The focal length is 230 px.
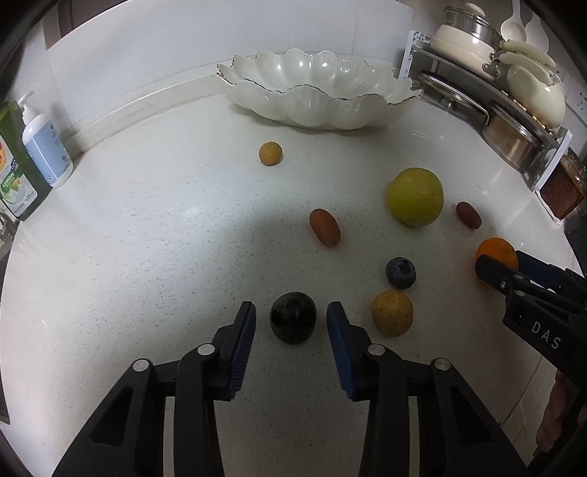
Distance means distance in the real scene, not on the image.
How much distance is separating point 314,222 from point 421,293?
0.305 feet

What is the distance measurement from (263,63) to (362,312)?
1.302ft

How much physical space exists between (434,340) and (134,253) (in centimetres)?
23.4

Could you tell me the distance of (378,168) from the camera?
21.3cm

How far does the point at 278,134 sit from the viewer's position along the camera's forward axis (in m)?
0.24

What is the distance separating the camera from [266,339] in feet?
0.40

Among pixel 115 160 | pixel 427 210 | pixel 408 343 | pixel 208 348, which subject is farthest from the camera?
pixel 115 160

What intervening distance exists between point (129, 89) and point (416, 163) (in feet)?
1.49

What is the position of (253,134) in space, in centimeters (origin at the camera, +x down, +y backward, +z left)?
(-12.1, -24.1, 4.6)

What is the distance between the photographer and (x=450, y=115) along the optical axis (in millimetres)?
365

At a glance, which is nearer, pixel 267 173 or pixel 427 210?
pixel 427 210

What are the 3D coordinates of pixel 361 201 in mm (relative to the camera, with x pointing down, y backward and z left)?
(-31, -185, -58)

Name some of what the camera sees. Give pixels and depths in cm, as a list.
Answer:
- dark plum (294, 317): 10.8 cm

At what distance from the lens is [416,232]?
0.17 metres

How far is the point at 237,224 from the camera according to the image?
167mm

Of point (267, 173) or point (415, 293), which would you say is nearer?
point (415, 293)

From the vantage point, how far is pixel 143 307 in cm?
12.7

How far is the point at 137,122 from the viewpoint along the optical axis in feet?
0.95
